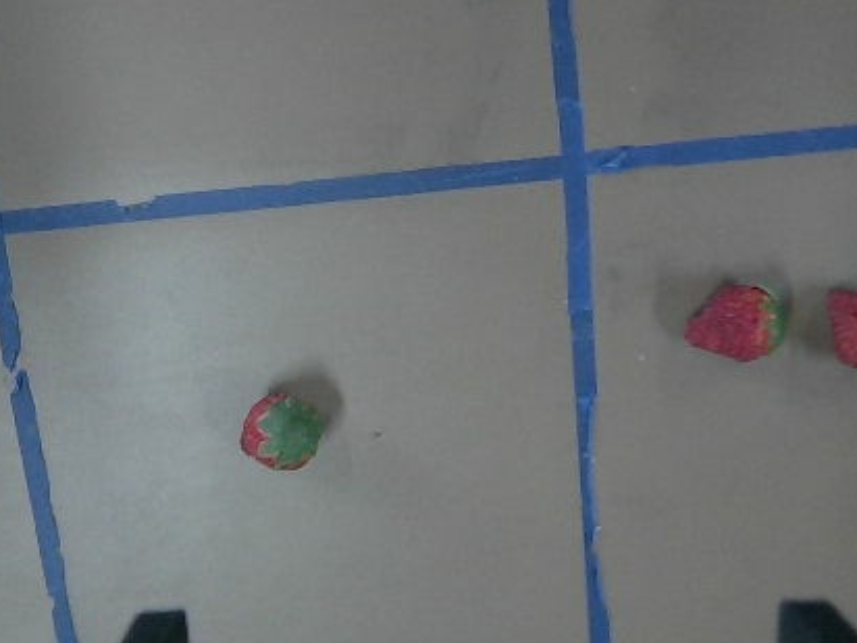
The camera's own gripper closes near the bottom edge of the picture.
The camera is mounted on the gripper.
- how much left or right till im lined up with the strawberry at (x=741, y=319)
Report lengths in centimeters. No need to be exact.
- The lateral shift required before the jaws line up with the strawberry at (x=741, y=319) is 12 cm right.
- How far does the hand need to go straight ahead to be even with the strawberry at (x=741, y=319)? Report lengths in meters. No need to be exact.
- To be level with the strawberry at (x=741, y=319), the gripper must still advance 0.23 m.
